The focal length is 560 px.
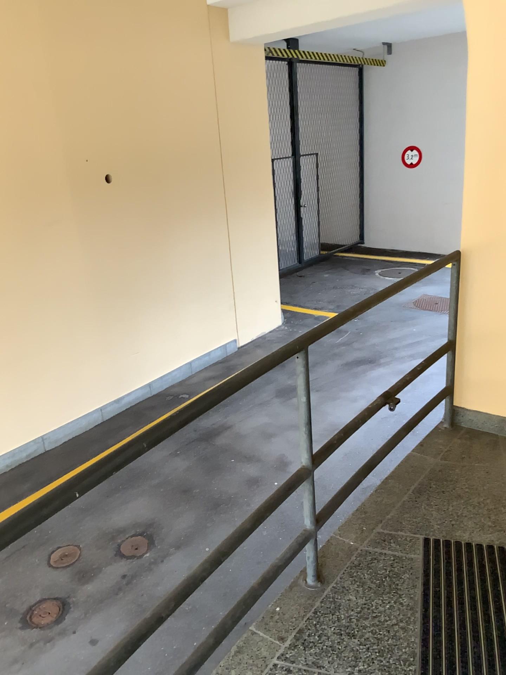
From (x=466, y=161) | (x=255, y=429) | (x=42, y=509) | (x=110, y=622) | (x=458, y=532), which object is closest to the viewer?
(x=42, y=509)

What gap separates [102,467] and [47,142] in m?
4.02

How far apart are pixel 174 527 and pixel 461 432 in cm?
200

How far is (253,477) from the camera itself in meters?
4.19

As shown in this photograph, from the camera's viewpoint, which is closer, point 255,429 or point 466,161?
point 466,161

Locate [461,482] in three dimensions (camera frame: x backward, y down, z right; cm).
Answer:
(-251, 68, 94)

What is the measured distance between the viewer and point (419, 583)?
197cm

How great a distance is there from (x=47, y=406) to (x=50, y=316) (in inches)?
31.1

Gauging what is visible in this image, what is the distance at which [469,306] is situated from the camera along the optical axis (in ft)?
8.99

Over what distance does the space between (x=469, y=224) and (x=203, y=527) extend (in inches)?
99.5

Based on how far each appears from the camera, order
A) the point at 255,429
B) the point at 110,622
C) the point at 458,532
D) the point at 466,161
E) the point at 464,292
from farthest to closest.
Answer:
the point at 255,429 → the point at 110,622 → the point at 464,292 → the point at 466,161 → the point at 458,532

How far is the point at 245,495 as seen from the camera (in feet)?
13.1

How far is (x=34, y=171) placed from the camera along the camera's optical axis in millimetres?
4422

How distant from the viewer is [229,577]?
9.61 feet

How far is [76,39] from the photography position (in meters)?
4.46

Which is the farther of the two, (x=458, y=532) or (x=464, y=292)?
(x=464, y=292)

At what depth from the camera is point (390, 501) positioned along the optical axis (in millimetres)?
2426

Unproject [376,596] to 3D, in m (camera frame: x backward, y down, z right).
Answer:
(-1.93, 0.91, 0.43)

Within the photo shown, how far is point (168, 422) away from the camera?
4.30 ft

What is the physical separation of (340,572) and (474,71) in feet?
7.07

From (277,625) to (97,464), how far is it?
3.56 ft

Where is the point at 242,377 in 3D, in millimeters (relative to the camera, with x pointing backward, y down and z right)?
(-1653, 138, -28)
